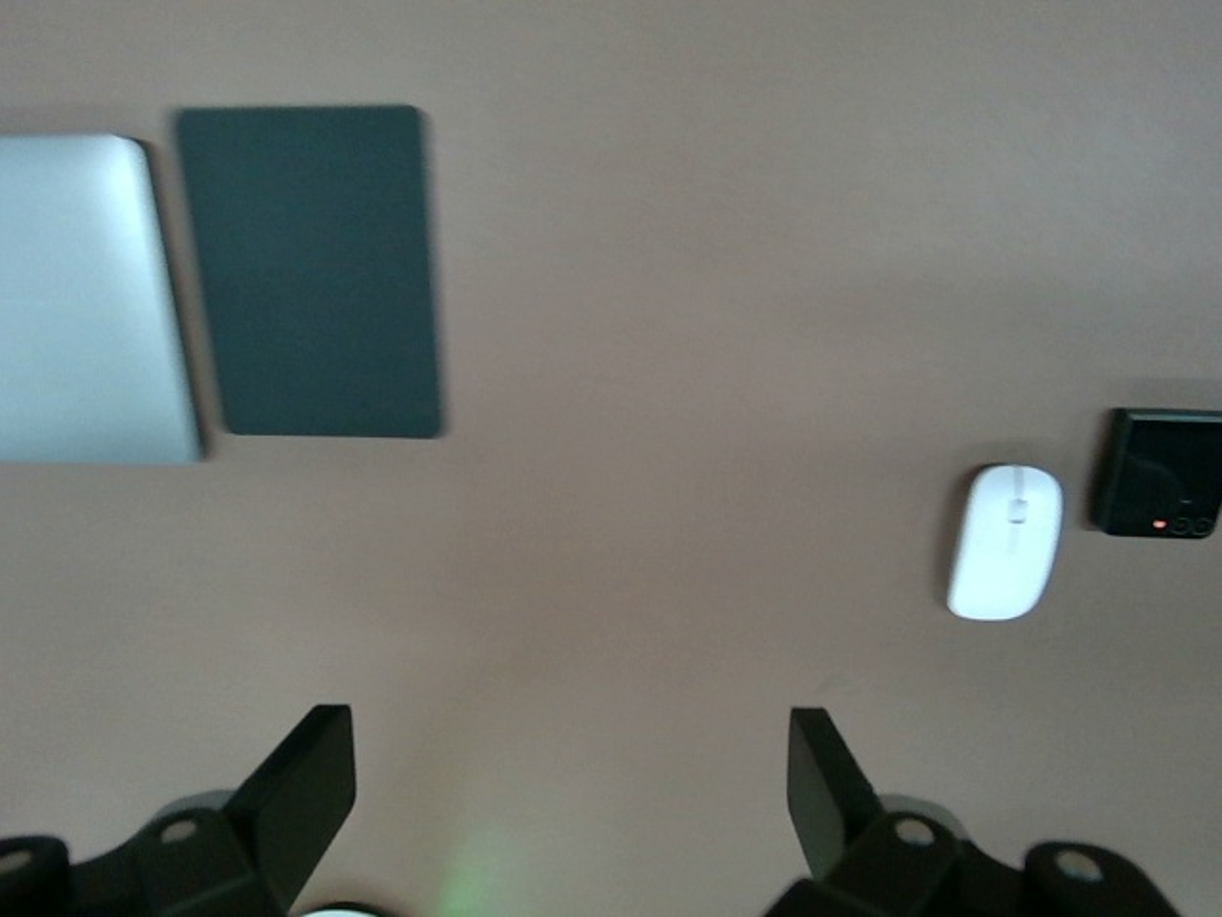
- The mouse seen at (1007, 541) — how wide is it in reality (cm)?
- 6.3 cm
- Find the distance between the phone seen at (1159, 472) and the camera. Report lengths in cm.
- 46.8 cm
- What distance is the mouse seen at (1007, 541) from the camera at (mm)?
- 478 mm
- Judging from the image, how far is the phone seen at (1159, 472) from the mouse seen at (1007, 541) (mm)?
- 104 mm
